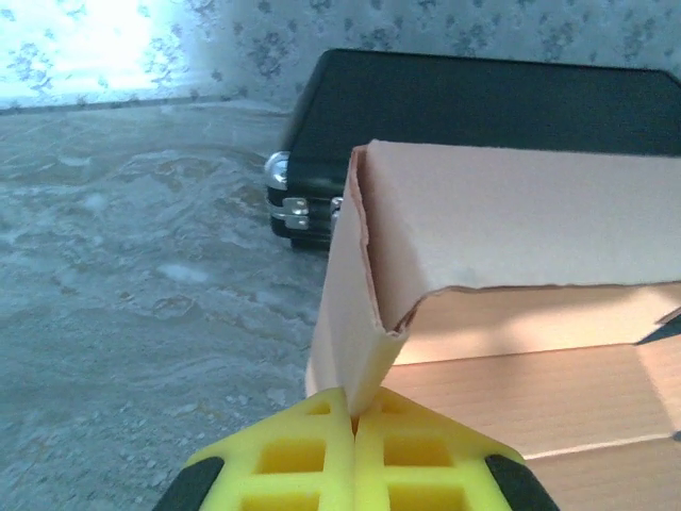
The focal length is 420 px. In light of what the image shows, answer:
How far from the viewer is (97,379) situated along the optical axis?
0.655ft

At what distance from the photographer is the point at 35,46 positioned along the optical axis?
398 mm

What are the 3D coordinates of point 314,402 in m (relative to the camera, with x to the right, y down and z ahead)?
(-0.006, 0.029, 0.082)

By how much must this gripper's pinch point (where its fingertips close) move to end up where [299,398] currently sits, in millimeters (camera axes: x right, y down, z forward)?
(-23, 32, 102)

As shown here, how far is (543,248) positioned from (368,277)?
0.096 feet

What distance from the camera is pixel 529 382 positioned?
0.17 m

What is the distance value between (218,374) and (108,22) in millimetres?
380

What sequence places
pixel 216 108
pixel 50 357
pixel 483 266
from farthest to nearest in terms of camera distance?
1. pixel 216 108
2. pixel 50 357
3. pixel 483 266

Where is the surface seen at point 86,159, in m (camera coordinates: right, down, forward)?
(-0.218, -0.081, 0.347)

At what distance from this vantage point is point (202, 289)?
0.24 metres

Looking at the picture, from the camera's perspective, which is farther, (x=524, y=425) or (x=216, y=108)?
(x=216, y=108)

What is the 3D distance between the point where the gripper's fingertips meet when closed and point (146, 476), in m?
0.12

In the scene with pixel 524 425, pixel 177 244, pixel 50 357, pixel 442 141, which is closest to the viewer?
pixel 524 425

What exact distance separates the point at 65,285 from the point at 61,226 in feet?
0.20

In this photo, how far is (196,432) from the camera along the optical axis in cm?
18.2

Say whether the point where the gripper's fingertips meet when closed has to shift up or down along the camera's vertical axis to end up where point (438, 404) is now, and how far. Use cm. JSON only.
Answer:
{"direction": "down", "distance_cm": 2.1}

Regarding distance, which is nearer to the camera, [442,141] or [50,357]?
[50,357]

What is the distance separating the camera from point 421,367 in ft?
0.54

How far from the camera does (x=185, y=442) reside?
0.586 feet

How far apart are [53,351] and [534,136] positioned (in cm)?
29.5

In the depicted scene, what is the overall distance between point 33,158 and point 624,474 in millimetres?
447

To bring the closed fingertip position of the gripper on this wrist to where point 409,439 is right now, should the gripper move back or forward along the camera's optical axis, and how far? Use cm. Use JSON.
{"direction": "back", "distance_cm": 2.3}

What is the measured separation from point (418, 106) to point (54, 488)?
278 mm

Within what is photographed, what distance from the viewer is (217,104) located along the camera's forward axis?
0.43 m

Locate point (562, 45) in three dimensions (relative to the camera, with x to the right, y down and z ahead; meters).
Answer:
(0.266, -0.258, 0.506)

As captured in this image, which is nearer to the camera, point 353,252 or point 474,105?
point 353,252

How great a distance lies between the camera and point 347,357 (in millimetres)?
81
